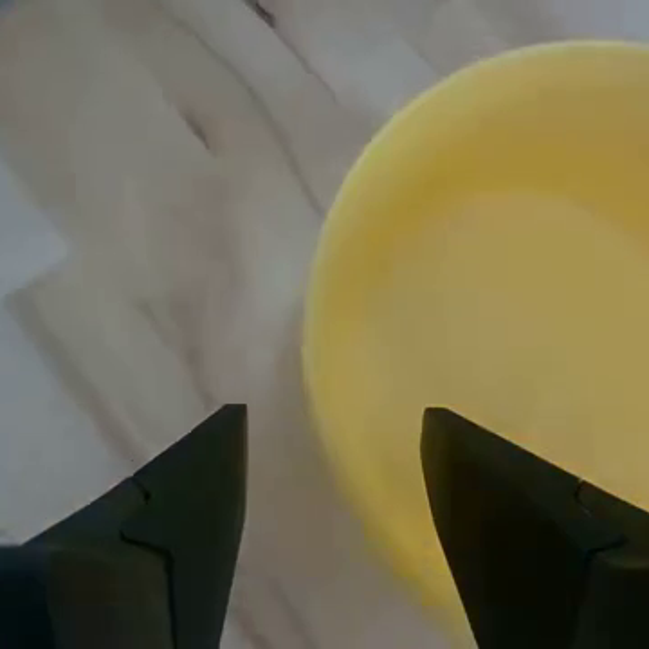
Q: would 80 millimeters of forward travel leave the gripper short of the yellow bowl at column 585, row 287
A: Nope
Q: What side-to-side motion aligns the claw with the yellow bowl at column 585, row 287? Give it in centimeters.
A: Right 6.8 centimeters
